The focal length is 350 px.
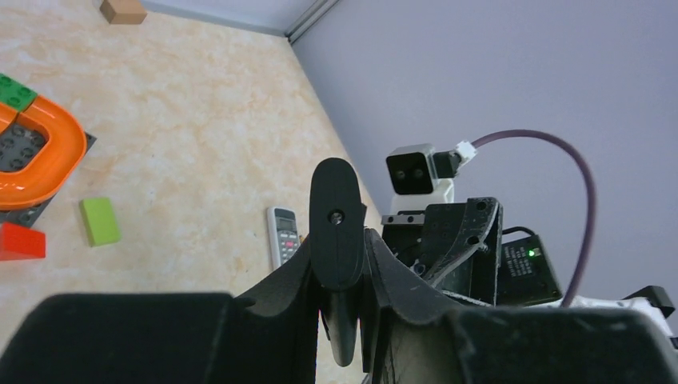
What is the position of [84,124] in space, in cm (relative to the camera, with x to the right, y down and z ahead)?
(-31.0, -8.0, 40.7)

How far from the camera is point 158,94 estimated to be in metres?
0.50

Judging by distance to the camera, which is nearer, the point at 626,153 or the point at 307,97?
the point at 626,153

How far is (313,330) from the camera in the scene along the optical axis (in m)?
0.11

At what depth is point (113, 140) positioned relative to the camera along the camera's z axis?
42.4cm

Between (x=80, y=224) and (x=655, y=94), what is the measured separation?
0.88 metres

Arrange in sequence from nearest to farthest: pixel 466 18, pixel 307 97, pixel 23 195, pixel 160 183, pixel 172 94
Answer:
pixel 23 195, pixel 160 183, pixel 172 94, pixel 466 18, pixel 307 97

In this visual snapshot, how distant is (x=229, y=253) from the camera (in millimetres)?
487

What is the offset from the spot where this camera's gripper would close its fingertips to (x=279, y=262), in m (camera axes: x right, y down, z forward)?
(-0.100, 0.089, 0.379)

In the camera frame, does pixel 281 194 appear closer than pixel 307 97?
Yes

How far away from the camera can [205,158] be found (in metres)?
0.52

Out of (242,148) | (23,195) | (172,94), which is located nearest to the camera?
(23,195)

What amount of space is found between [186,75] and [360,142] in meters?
0.45

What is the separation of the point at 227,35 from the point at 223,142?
260 mm

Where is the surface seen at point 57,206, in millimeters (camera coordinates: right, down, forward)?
(-297, 14, 353)

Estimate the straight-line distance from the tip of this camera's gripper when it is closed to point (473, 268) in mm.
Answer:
136

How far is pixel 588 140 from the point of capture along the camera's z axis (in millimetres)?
658

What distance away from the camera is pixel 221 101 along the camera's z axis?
595 mm

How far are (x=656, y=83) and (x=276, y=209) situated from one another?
0.69 meters

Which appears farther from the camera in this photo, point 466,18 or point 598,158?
point 466,18

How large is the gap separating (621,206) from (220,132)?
0.75 meters

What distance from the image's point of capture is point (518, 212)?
29.68 inches

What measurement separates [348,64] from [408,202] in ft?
2.08

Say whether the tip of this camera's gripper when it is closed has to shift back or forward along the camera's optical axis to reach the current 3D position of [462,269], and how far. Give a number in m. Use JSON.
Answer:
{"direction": "forward", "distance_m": 0.084}

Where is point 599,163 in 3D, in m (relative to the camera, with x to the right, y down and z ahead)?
(0.490, -0.055, 0.658)

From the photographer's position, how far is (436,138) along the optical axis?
79.8cm

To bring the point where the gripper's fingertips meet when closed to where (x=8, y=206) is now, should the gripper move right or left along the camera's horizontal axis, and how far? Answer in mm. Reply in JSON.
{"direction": "left", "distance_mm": 301}
